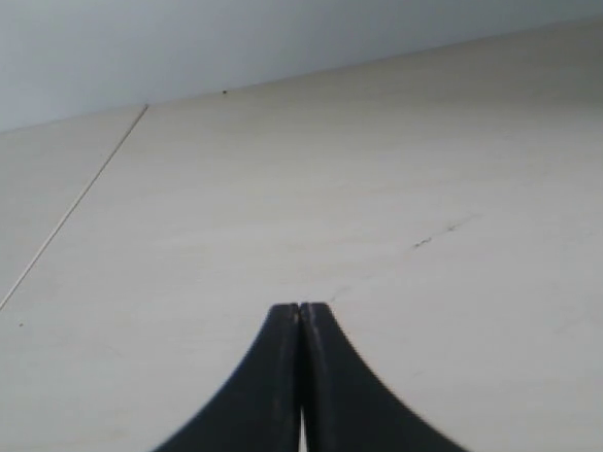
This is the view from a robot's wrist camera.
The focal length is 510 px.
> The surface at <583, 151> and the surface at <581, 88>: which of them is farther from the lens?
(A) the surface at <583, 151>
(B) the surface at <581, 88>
(B)
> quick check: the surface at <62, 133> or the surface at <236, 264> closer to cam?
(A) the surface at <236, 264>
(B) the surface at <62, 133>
(A)
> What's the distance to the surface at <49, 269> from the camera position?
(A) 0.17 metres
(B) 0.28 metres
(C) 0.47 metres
(C)
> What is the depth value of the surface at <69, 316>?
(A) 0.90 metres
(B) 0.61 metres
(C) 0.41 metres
(C)
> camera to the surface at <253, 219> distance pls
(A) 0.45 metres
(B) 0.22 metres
(A)
